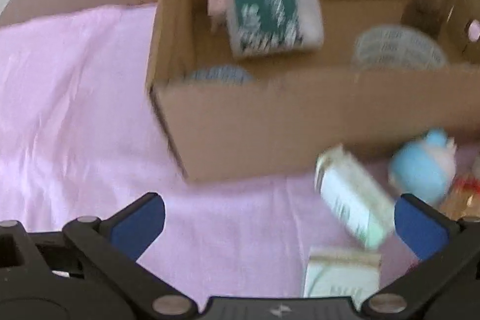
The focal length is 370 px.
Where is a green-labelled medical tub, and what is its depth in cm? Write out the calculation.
Location: (271, 16)
Endpoints: (225, 24), (321, 12)
Span in pixels = sqrt((321 - 225)**2 + (24 - 12)**2) = 97 px
True span ~ 8.4 cm
Distance = focal length * true span / span in pixels = 370 * 8.4 / 97 = 32.0 cm
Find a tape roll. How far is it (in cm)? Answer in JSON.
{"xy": [397, 46], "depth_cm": 31.2}
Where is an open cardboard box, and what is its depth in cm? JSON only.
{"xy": [332, 119], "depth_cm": 20.6}
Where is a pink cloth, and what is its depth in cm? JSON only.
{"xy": [39, 133], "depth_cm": 27.5}
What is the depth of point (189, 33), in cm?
33.2
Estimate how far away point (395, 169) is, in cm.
22.8
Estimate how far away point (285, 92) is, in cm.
18.2
